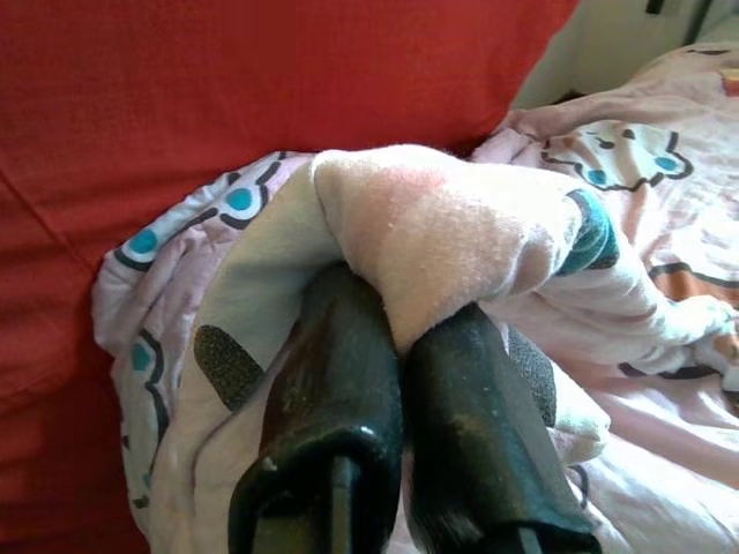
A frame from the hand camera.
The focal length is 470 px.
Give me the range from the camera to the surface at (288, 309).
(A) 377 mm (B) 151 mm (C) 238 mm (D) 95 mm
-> (D) 95 mm
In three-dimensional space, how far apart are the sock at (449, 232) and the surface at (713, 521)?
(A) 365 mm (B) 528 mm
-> (A) 365 mm
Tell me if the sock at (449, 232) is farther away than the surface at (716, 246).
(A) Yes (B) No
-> (B) No
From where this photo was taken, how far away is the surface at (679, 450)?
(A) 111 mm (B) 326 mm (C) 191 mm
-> (B) 326 mm
